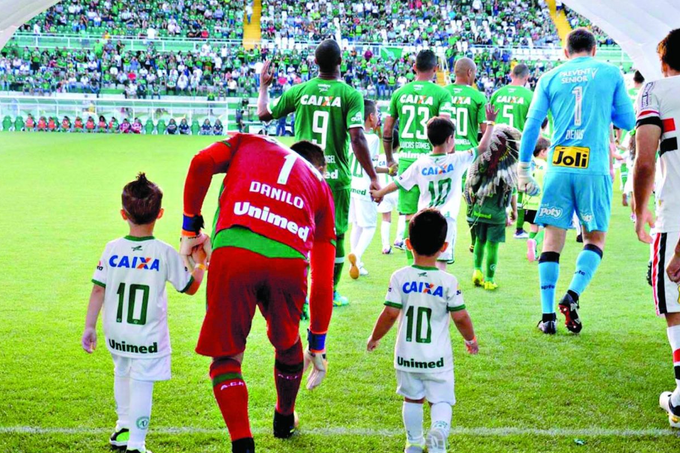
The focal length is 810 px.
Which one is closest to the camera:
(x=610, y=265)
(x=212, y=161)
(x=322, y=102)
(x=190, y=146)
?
(x=212, y=161)

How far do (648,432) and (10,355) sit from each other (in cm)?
452

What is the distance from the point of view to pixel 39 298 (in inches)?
314

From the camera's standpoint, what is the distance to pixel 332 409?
198 inches

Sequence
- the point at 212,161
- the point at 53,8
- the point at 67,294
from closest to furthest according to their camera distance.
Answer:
the point at 212,161 → the point at 67,294 → the point at 53,8

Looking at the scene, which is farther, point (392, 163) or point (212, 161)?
point (392, 163)

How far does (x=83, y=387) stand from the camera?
535 centimetres

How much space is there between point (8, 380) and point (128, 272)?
6.31 ft

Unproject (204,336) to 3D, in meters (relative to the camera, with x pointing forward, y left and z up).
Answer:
(3.98, 0.67, -0.54)

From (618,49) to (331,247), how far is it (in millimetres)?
39970

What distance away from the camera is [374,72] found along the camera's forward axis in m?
38.9

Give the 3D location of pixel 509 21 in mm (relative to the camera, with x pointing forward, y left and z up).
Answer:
(48893, -10142, 12262)

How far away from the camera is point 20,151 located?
2484cm

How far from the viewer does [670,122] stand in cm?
449

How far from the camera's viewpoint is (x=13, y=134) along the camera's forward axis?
32.8m

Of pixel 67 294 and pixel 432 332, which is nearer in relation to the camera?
pixel 432 332

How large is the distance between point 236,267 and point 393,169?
554 cm

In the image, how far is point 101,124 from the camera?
36.4 meters

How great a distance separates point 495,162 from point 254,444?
5.13 m

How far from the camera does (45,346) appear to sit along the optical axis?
20.8 feet

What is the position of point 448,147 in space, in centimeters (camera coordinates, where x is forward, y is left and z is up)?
(761, -102, 73)

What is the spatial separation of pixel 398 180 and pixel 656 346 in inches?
108
